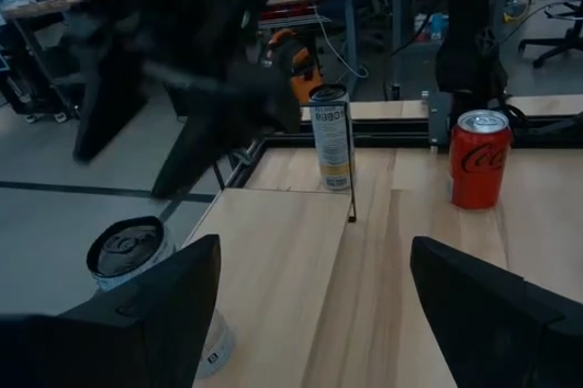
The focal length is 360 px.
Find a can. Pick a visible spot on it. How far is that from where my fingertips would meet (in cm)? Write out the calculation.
Where the fingertips would meet: at (326, 256), depth ≈ 11.0 cm
Can: at (482, 136), depth ≈ 40.8 cm
Forward = object depth − fingertip depth = 40.8 − 11.0 = 29.8 cm
Right of the fingertips ≈ 20.8 cm
Down from the fingertips ≈ -8.6 cm
Total distance = √(forward² + right² + down²) = √(29.8² + 20.8² + (-8.6)²) = 37.3 cm
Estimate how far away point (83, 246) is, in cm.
199.9
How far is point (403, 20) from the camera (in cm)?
282.3
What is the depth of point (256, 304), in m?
0.369
